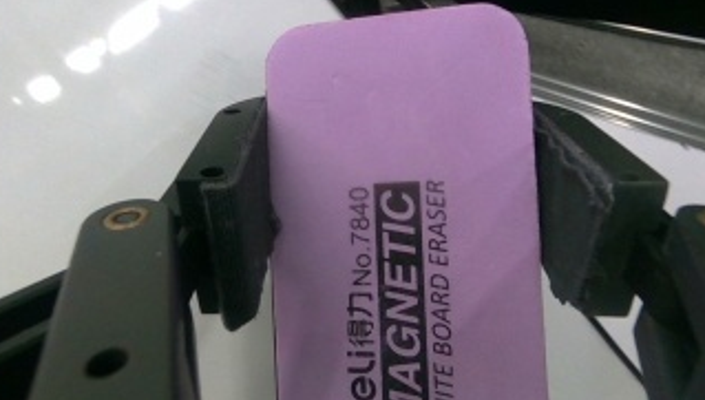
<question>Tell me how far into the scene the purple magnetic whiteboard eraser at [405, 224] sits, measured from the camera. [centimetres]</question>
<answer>9.7 cm</answer>
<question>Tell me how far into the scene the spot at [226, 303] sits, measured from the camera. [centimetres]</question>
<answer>8.3 cm</answer>
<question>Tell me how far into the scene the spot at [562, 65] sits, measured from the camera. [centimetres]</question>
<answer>124.0 cm</answer>
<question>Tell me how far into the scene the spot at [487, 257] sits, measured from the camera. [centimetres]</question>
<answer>9.5 cm</answer>
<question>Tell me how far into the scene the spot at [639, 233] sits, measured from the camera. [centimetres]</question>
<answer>7.6 cm</answer>
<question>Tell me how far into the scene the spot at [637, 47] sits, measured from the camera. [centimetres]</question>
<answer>118.8 cm</answer>
